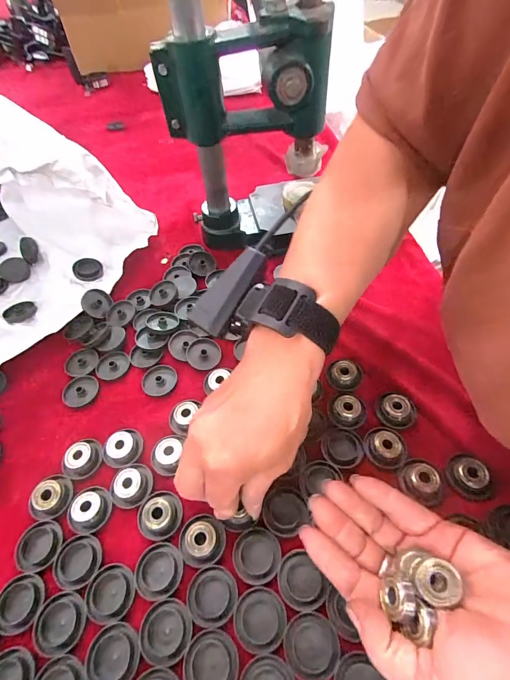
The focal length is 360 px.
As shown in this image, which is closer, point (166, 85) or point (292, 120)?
point (166, 85)

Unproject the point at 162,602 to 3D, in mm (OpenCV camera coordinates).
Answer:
(-61, 172, 234)

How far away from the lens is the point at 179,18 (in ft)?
0.95

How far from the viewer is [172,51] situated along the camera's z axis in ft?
0.99

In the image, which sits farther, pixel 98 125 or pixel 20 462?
pixel 98 125

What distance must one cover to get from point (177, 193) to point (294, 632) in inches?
20.75

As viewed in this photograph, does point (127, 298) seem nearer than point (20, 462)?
No

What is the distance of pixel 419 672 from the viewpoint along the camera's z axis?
0.16m

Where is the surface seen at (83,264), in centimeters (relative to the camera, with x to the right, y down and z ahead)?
(-20.4, -9.0, 42.6)

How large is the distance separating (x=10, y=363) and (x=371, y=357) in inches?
13.72

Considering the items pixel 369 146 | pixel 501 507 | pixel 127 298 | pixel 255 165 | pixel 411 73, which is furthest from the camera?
pixel 255 165

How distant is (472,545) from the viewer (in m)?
0.19

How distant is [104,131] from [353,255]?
2.328 ft

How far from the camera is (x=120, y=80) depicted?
0.87 m

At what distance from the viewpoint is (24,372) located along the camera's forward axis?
349mm

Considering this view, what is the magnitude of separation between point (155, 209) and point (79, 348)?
261 mm

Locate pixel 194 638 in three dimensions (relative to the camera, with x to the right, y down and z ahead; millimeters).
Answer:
(-38, 186, 223)

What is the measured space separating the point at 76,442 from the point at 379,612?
0.25m

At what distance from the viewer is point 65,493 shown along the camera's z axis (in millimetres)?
283

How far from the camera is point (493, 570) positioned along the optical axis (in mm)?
177

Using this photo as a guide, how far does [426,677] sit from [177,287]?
36.2 cm

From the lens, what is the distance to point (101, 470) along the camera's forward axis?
294mm

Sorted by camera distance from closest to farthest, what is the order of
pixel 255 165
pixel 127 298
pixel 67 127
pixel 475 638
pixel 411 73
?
1. pixel 475 638
2. pixel 411 73
3. pixel 127 298
4. pixel 255 165
5. pixel 67 127
